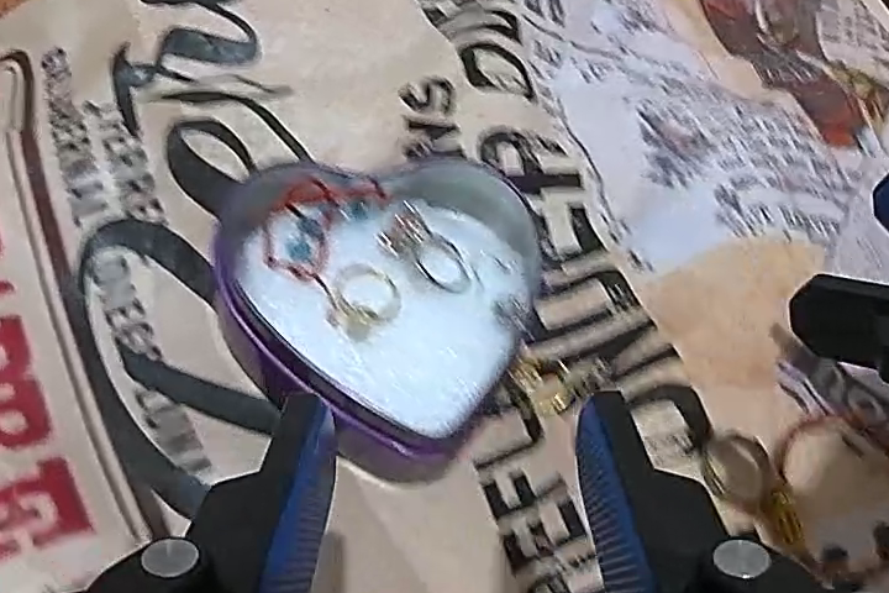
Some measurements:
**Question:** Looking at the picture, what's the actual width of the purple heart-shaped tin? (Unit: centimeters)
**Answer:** 10.0

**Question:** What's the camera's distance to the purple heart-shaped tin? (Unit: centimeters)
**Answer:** 20.5

